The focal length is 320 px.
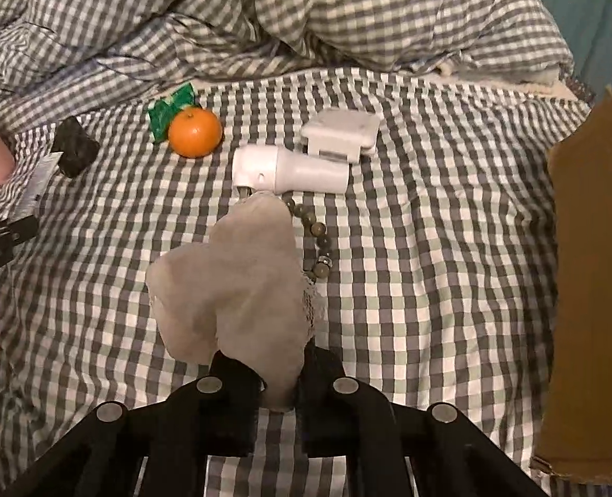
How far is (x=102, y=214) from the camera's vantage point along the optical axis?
0.284 metres

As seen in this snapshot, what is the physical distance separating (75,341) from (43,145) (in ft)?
1.155

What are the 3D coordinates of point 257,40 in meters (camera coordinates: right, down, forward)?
(-0.060, -0.280, 0.370)

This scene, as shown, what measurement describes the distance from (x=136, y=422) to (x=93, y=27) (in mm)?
445

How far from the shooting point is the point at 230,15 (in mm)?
320

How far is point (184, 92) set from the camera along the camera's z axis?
13.68 inches

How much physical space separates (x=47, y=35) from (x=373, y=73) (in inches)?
17.37

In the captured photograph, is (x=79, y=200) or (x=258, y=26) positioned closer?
(x=79, y=200)

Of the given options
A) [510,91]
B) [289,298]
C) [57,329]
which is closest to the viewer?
[289,298]

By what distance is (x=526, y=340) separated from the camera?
8.15 inches

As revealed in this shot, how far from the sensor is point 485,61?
34.0 centimetres

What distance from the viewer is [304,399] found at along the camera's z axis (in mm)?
81

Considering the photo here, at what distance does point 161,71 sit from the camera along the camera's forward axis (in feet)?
1.227

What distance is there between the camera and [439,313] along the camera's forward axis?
21.8 cm

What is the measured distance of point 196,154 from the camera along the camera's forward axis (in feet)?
1.016

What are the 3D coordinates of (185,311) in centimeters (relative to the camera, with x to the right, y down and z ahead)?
(-4.3, 2.3, 10.9)

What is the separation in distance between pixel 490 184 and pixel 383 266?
14.0 cm

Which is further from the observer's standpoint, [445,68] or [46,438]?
[445,68]

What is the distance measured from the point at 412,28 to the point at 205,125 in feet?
0.835

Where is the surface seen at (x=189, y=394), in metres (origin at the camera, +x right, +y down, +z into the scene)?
(-0.029, 0.038, 0.073)

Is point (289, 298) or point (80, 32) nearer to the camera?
point (289, 298)

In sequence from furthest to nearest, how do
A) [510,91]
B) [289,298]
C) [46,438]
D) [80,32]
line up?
[510,91]
[80,32]
[46,438]
[289,298]

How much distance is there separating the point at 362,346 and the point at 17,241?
0.273 meters
